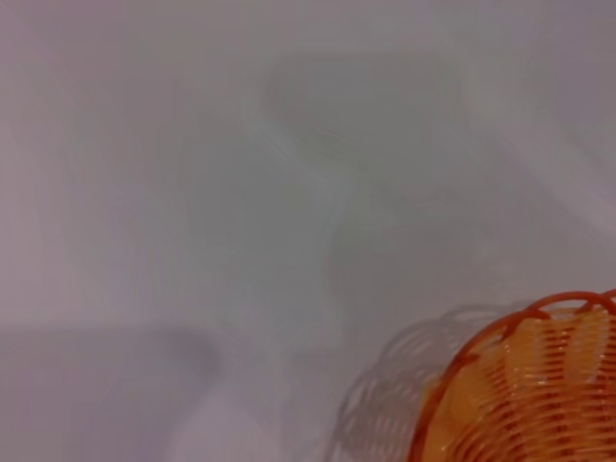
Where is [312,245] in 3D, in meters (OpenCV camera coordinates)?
(0.005, 0.005, 0.254)

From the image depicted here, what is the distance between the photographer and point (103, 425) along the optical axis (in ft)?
0.688

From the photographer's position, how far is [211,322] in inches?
9.12

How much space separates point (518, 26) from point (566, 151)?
0.262ft

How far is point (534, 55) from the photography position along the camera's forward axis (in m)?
0.326

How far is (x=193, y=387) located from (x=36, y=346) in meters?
0.059

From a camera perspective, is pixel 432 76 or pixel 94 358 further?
pixel 432 76

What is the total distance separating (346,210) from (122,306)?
0.343 feet

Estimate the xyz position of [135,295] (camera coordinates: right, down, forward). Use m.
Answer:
(-0.065, 0.024, 0.229)

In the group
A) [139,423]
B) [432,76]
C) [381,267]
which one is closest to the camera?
[139,423]

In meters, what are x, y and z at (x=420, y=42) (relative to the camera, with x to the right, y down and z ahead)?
(0.062, -0.101, 0.311)

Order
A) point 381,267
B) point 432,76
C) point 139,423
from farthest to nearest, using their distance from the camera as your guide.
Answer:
point 432,76 → point 381,267 → point 139,423

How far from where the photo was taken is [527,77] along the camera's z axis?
319 mm

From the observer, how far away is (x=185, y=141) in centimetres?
25.9

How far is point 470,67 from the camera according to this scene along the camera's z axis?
313 millimetres

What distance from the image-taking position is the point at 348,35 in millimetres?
302

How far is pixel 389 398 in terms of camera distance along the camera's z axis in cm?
23.6

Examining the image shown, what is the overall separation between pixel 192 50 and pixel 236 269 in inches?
4.34

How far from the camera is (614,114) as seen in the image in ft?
1.059

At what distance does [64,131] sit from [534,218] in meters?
0.218

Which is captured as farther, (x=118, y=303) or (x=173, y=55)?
(x=173, y=55)

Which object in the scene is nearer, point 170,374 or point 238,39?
point 170,374

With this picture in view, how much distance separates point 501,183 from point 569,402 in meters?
0.108
